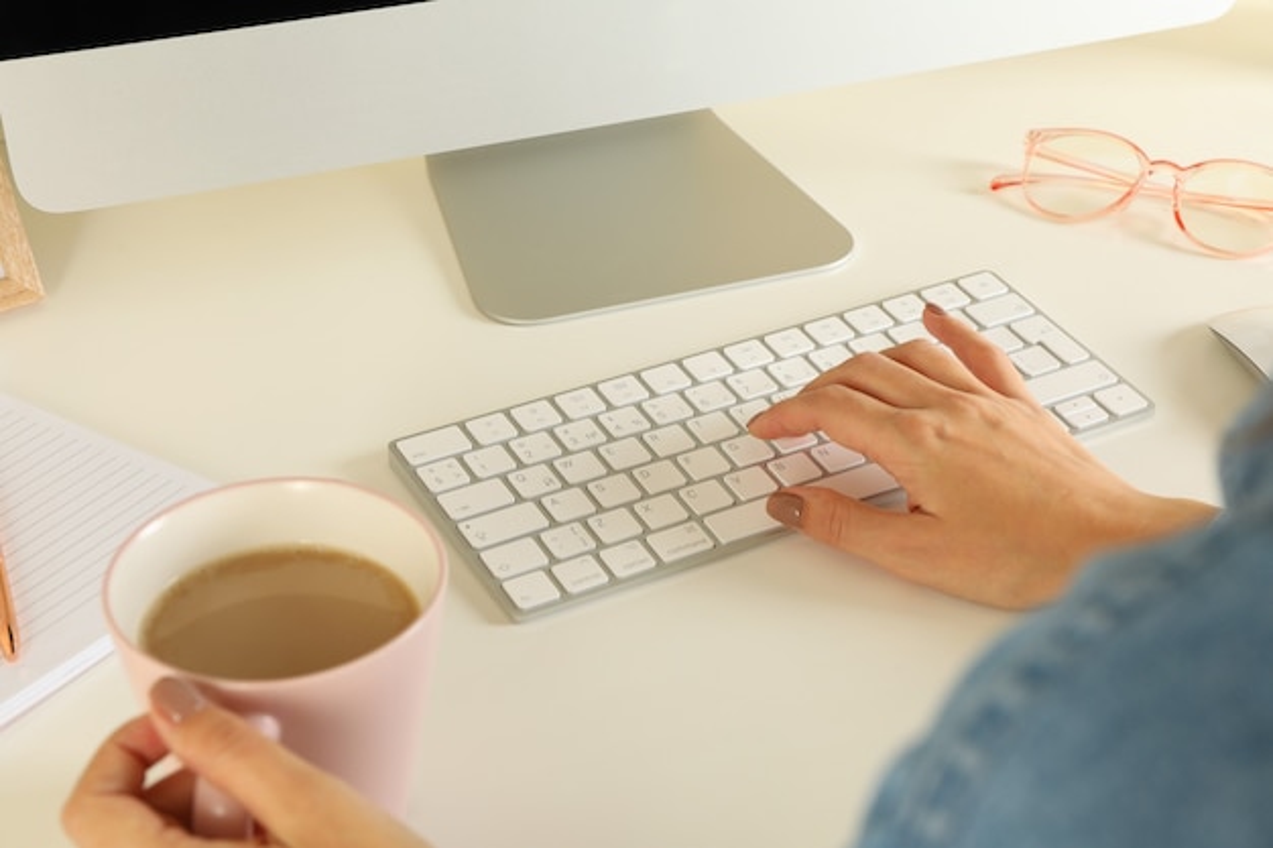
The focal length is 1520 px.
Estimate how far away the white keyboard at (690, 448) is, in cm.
67.1
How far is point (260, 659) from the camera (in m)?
0.457
